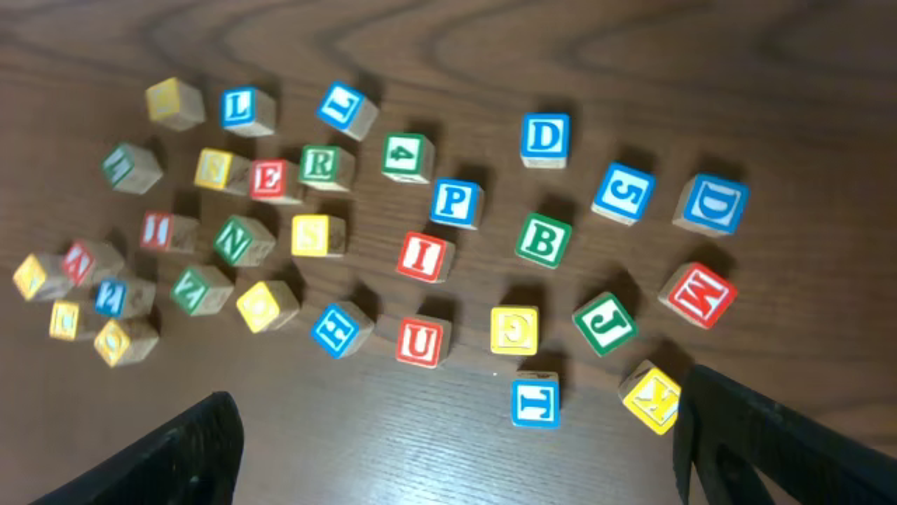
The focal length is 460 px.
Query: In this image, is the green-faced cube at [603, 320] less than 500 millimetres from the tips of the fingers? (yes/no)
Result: Yes.
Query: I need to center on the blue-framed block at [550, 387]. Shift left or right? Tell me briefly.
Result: Right!
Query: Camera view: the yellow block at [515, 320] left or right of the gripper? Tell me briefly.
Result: My answer: right.
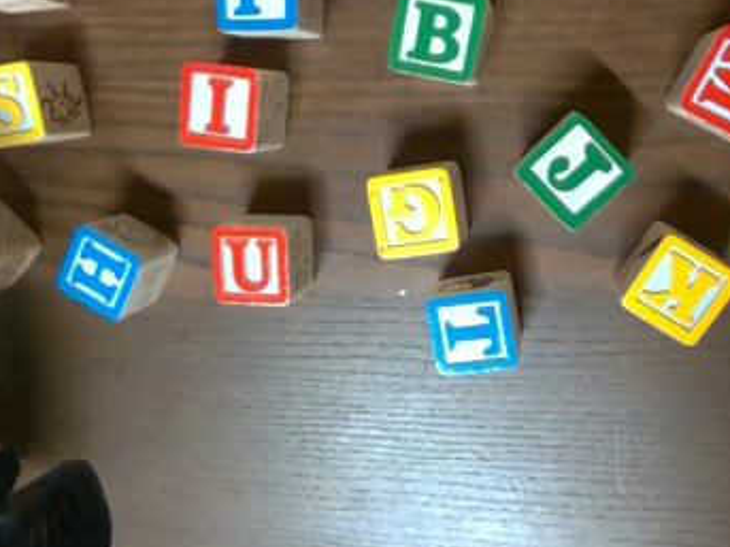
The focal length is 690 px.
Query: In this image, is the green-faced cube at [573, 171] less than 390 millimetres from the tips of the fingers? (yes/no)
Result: Yes.
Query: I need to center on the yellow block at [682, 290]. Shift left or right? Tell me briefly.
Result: Right!
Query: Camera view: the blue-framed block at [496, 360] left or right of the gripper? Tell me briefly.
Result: My answer: right.
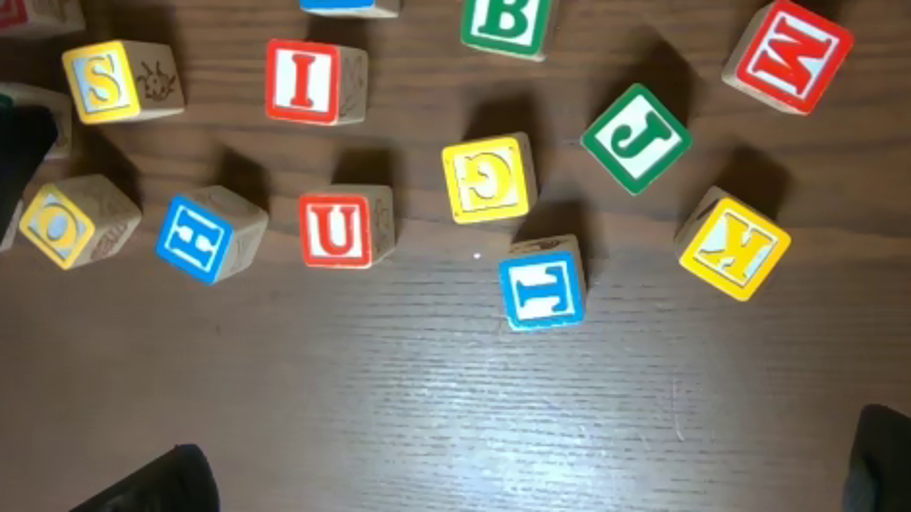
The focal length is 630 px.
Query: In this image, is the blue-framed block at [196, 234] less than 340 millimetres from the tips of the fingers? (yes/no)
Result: Yes.
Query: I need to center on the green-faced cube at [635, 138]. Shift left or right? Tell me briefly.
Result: Right!
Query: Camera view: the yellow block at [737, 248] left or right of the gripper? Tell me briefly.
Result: My answer: right.
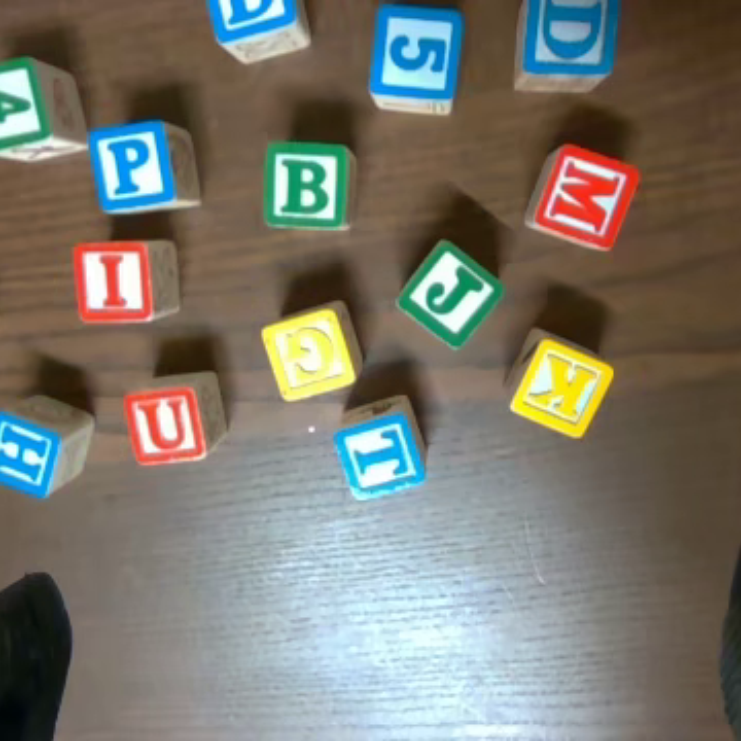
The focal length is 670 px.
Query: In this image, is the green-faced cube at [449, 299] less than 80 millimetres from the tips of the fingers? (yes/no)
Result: No.
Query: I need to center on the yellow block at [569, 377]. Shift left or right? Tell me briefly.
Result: Right!
